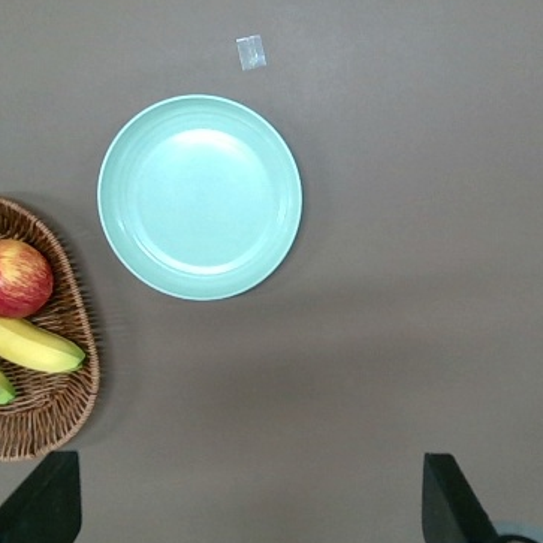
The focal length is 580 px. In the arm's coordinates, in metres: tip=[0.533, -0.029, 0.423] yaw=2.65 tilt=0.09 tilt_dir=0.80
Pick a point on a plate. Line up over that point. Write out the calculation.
Plate: at (201, 187)
Where the gripper would land: (290, 237)
Offset right in the image ≈ -0.087 m
Offset up in the image ≈ 0.049 m
Image right, in the arm's axes = (cos(yaw), sin(yaw)) = (cos(2.65), sin(2.65)) = (-0.882, 0.472)
Image up, in the arm's axes = (-sin(yaw), cos(yaw)) = (-0.472, -0.882)
Move = offset right * image right + offset up * image up = -0.087 * (-0.882, 0.472) + 0.049 * (-0.472, -0.882) = (0.054, -0.084) m
Goal = tip + move = (0.533, -0.029) + (0.054, -0.084) = (0.587, -0.113) m
Distance to move = sqrt(0.054^2 + (-0.084)^2) = 0.100 m
Lined up before moving (within 0.02 m)? 0.100 >= 0.02, so no
